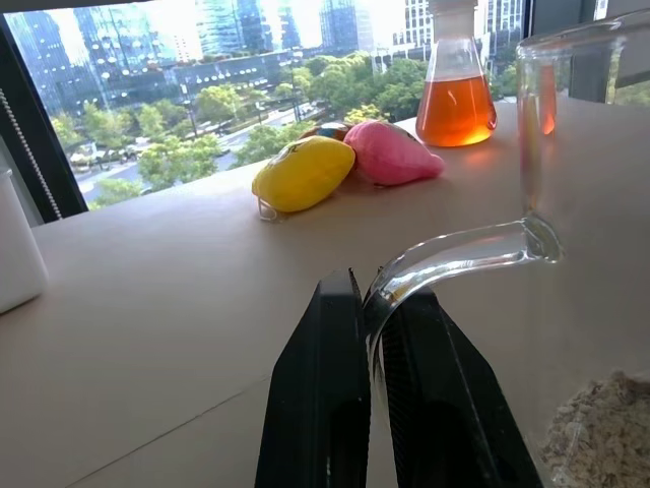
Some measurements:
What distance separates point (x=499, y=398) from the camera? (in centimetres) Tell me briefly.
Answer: The range from the camera to point (x=499, y=398) is 6.3 centimetres.
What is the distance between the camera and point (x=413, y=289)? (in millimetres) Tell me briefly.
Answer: In camera coordinates, point (x=413, y=289) has a depth of 80 millimetres.
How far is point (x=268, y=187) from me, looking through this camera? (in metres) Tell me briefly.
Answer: Measured from the camera, point (x=268, y=187) is 0.359 metres away.
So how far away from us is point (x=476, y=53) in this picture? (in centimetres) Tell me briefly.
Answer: Along the camera's viewing axis, point (x=476, y=53) is 45.2 centimetres out.
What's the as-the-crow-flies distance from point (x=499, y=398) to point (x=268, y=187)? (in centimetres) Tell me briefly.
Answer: Between point (x=499, y=398) and point (x=268, y=187), the distance is 31.5 centimetres.
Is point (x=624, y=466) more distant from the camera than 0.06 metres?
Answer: yes
